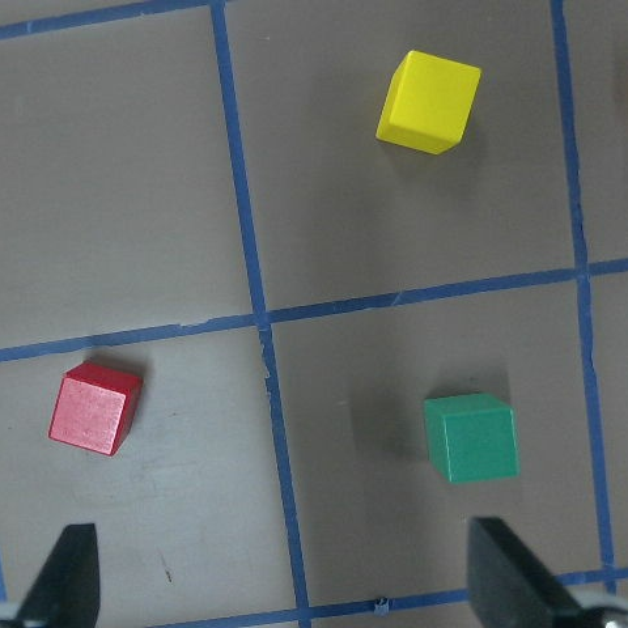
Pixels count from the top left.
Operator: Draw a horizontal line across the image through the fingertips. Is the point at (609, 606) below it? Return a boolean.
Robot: True.
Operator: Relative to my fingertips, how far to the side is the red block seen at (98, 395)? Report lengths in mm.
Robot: Left 106 millimeters.
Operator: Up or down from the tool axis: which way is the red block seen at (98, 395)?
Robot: Down.
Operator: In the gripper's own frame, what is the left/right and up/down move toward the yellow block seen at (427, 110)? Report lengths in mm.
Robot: Right 113 millimeters, up 164 millimeters.
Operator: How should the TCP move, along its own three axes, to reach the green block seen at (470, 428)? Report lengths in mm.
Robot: Right 147 millimeters, down 46 millimeters, forward 247 millimeters.
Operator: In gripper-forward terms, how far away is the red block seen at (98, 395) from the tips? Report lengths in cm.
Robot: 25.5 centimeters.
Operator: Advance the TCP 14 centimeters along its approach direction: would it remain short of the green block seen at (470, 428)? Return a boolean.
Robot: True
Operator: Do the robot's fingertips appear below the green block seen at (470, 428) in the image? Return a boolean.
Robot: True.
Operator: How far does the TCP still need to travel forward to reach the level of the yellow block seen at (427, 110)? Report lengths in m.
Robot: 0.256 meters.
